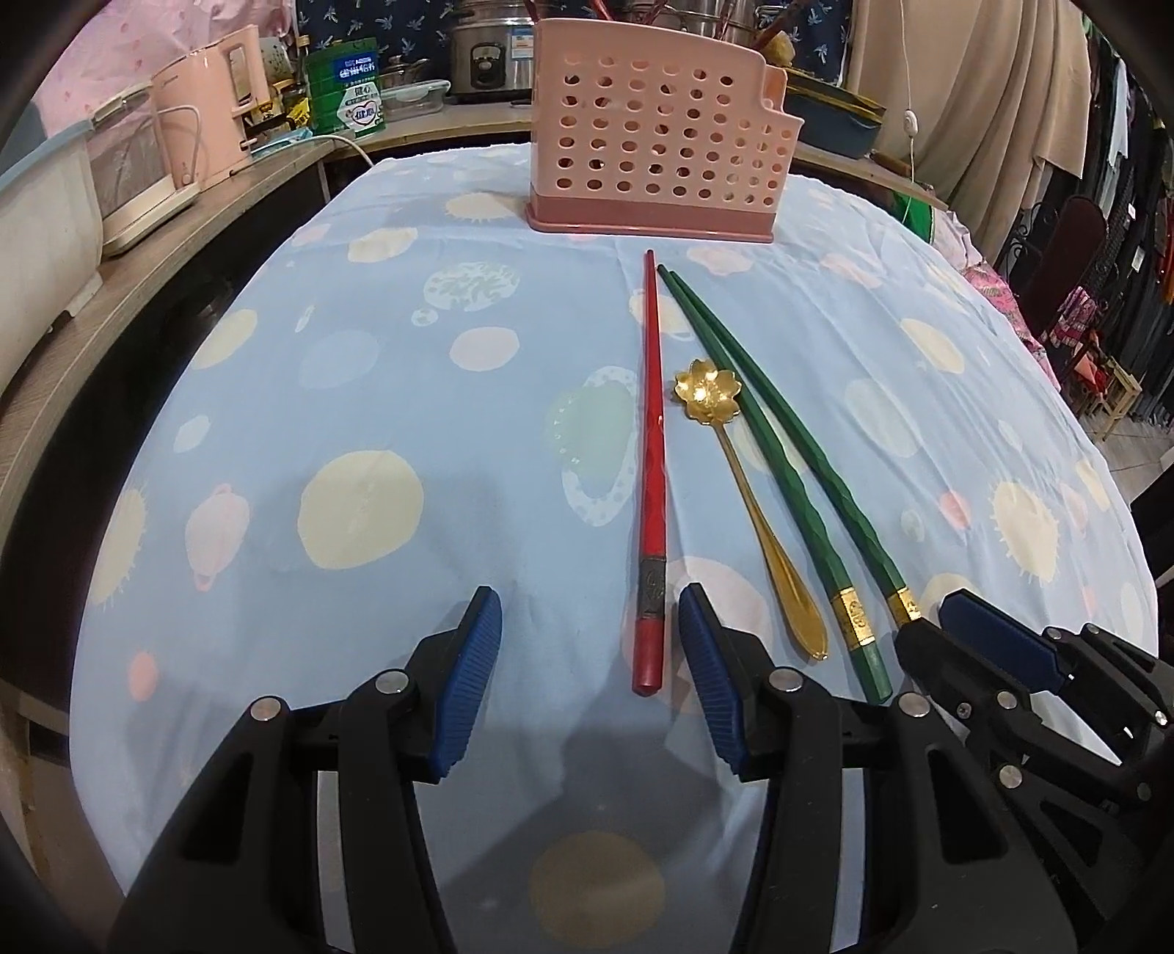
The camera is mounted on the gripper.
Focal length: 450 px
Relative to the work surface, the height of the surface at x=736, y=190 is 3.3cm.
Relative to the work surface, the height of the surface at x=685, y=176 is 4.0cm.
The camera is 12.3cm above the work surface.
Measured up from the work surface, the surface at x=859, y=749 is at 4.7cm.
